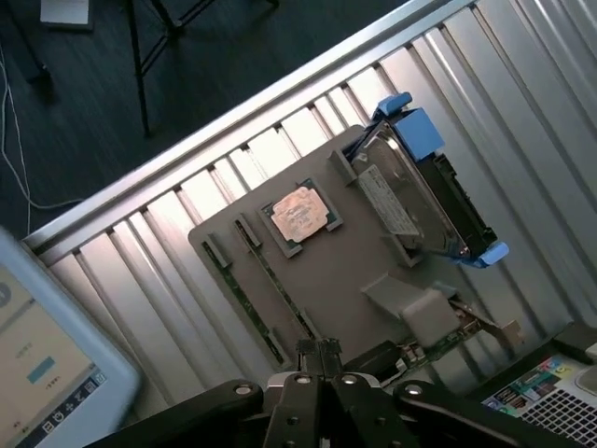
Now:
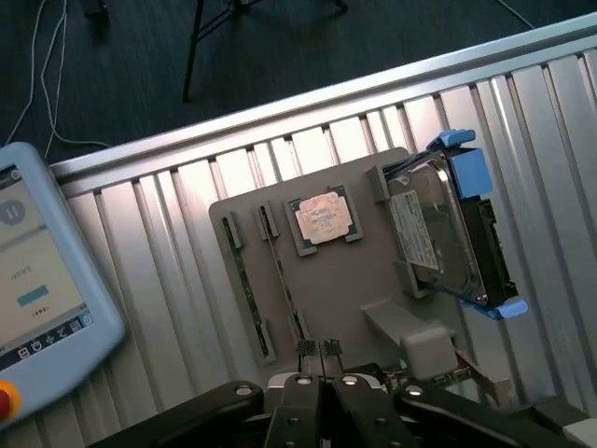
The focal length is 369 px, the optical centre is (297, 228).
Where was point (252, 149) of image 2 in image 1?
[213, 168]
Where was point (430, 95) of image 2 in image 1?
[370, 66]
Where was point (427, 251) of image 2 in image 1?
[404, 219]
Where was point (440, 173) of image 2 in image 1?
[390, 142]
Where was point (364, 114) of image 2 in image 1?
[311, 103]
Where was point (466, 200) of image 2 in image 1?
[422, 161]
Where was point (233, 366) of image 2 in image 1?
[255, 381]
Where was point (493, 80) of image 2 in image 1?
[428, 34]
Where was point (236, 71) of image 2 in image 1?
[189, 93]
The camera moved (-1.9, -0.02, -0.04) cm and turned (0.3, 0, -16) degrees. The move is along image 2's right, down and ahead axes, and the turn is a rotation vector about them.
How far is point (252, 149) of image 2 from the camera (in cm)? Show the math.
Same point in image 1: (213, 168)
Lens distortion: small
Corrected for the turn = (213, 168) rotated by (-0.3, 0, 16) degrees = (233, 149)
Parallax in x = 233 - 252 = -19 px
Pixels from centre = 233 - 297 = -64 px
Depth = (focal length * move right - pixels from centre * move ahead) / parallax = (369 * (-1.9) - (-64) * (-0.04)) / (-19) = (-701.1 - 2.56) / (-19) = -703.66 / (-19) = 37.0 cm
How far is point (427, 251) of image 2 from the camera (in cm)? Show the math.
Same point in image 1: (404, 219)
Lens distortion: small
Corrected for the turn = (404, 219) rotated by (-0.3, 0, 16) degrees = (402, 251)
Parallax in x = 402 - 427 = -25 px
Pixels from centre = 402 - 297 = 105 px
Depth = (focal length * move right - pixels from centre * move ahead) / parallax = (369 * (-1.9) - 105 * (-0.04)) / (-25) = (-701.1 - (-4.2)) / (-25) = -696.9 / (-25) = 27.9 cm
